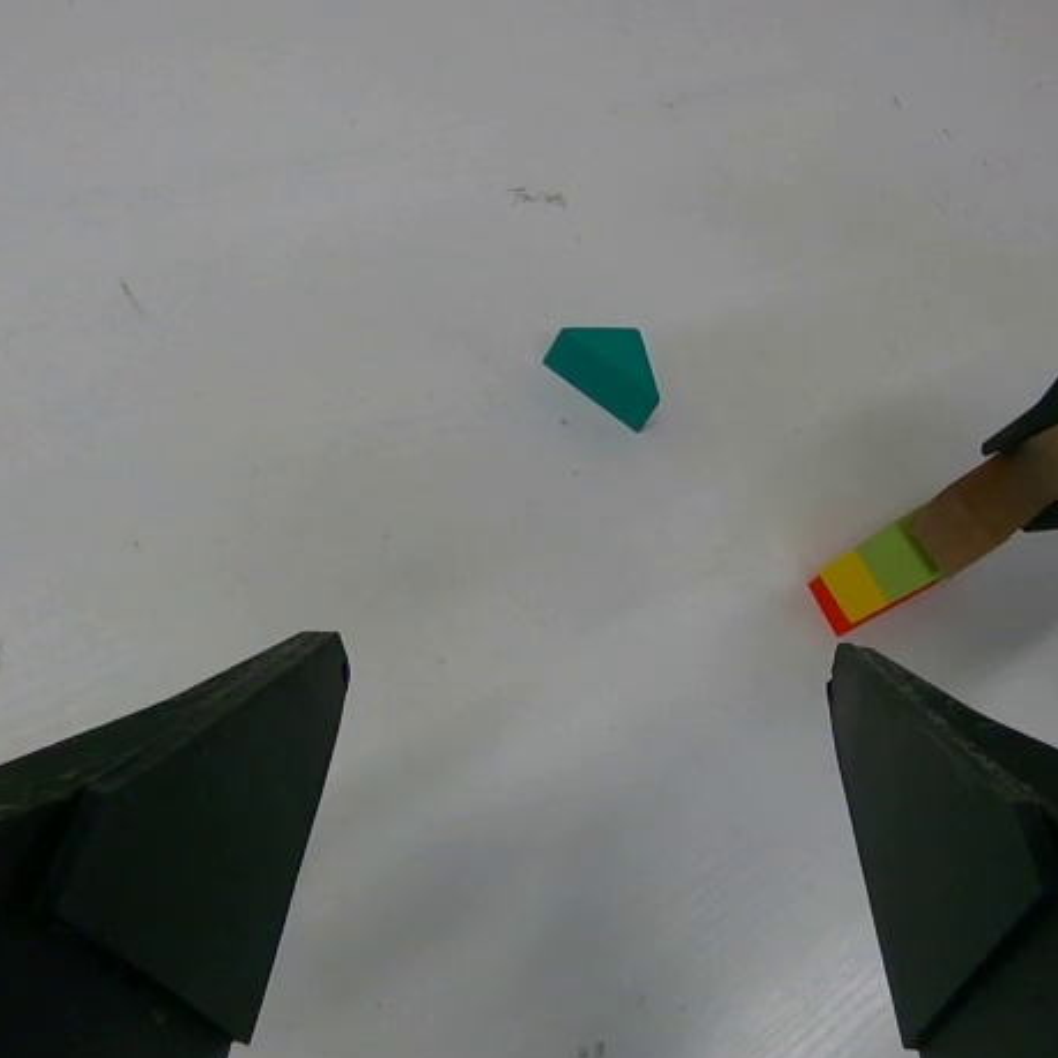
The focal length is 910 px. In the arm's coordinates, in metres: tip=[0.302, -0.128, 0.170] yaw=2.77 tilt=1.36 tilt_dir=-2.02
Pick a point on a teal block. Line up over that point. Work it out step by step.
Teal block: at (600, 358)
Going straight down, the gripper lands at: (424, 826)
Gap right in the picture ≈ 0.045 m
Gap up in the picture ≈ 0.174 m
Picture right, in the arm's axes = (cos(yaw), sin(yaw)) = (cos(2.77), sin(2.77)) = (-0.932, 0.363)
Picture up, in the arm's axes = (-sin(yaw), cos(yaw)) = (-0.363, -0.932)
Move = gap right * picture right + gap up * picture up = 0.045 * (-0.932, 0.363) + 0.174 * (-0.363, -0.932) = (-0.105, -0.146) m
Target = tip + move = (0.302, -0.128) + (-0.105, -0.146) = (0.197, -0.274) m
Length of the move = sqrt((-0.105)^2 + (-0.146)^2) = 0.180 m
Lined up to begin with (within 0.02 m)? 0.180 >= 0.02, so no
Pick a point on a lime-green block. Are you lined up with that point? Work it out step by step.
Lime-green block: at (890, 554)
Going straight down, the gripper lands at: (424, 826)
Gap right in the picture ≈ 0.149 m
Gap up in the picture ≈ 0.097 m
Picture right, in the arm's axes = (cos(yaw), sin(yaw)) = (cos(2.77), sin(2.77)) = (-0.932, 0.363)
Picture up, in the arm's axes = (-sin(yaw), cos(yaw)) = (-0.363, -0.932)
Move = gap right * picture right + gap up * picture up = 0.149 * (-0.932, 0.363) + 0.097 * (-0.363, -0.932) = (-0.174, -0.036) m
Target = tip + move = (0.302, -0.128) + (-0.174, -0.036) = (0.128, -0.164) m
Length of the move = sqrt((-0.174)^2 + (-0.036)^2) = 0.178 m
Lined up (within 0.02 m)? 0.178 >= 0.02, so no
